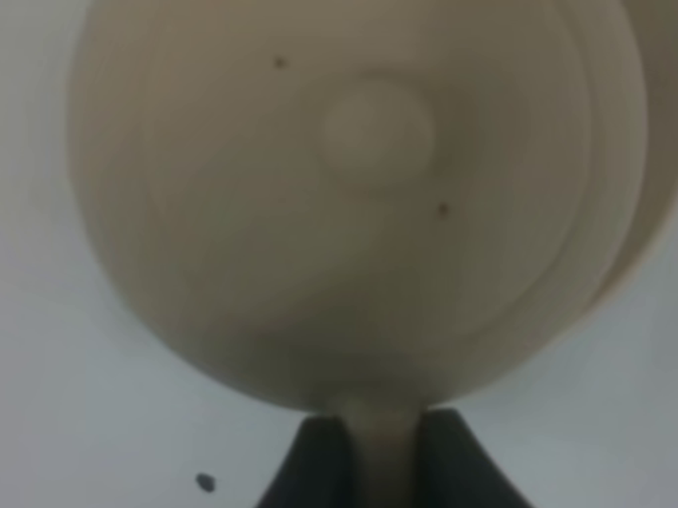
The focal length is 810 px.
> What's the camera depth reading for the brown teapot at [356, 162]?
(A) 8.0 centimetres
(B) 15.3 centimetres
(B) 15.3 centimetres
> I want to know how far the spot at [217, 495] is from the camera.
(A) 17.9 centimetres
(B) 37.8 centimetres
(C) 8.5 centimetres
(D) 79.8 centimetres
(A) 17.9 centimetres
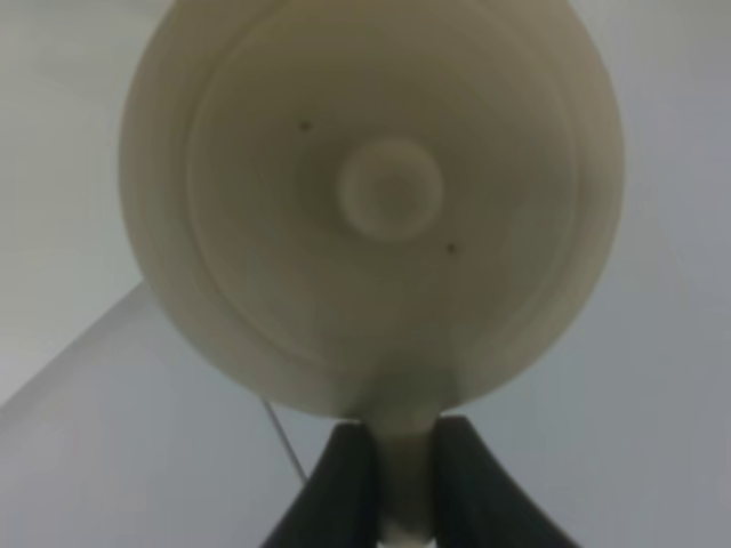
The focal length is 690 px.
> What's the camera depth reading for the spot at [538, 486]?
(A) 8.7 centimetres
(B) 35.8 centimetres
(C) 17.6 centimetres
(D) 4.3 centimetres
(B) 35.8 centimetres
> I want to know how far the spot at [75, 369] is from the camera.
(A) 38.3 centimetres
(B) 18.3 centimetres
(A) 38.3 centimetres
